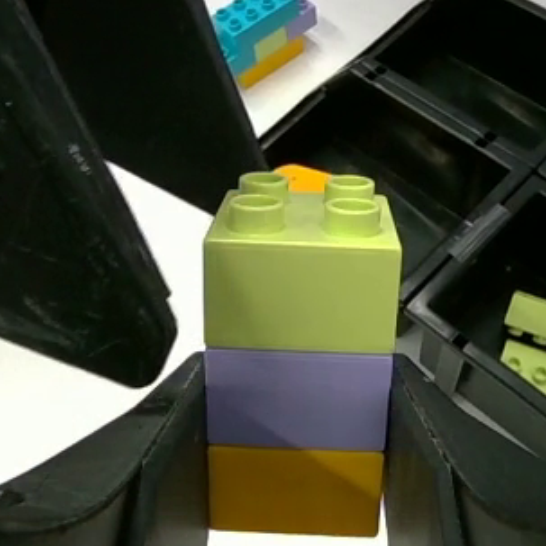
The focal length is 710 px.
Please tell me the depth of the purple brick at pixel [316, 400] as seen from the camera.
A. 0.194 metres
B. 0.122 metres

B.

Give me a length estimate for the purple brick at pixel [316, 400].
A. 0.018 metres
B. 0.031 metres

B.

